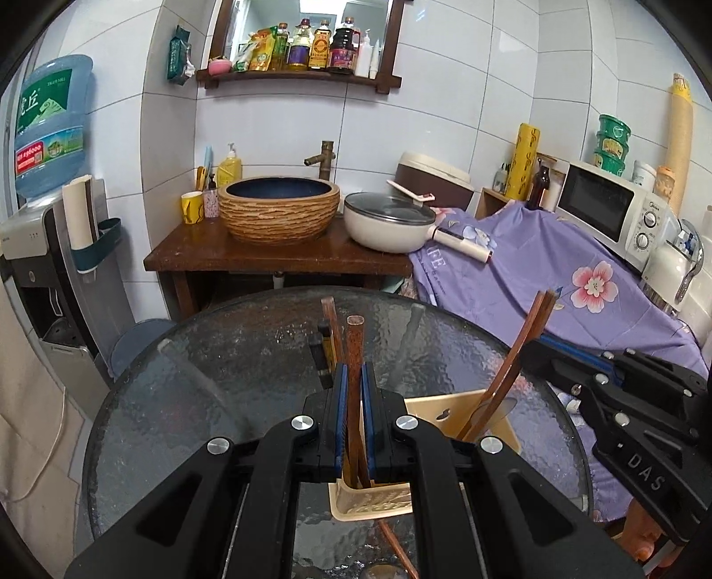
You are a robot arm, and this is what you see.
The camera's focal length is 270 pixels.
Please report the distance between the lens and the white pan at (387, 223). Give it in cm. 70.3 cm
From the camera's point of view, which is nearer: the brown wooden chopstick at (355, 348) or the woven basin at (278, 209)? the brown wooden chopstick
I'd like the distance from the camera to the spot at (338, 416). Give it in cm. 8.6 cm
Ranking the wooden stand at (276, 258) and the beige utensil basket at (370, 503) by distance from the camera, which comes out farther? the wooden stand
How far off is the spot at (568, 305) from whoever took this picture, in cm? 62.5 cm
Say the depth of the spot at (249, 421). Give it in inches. 12.6 in
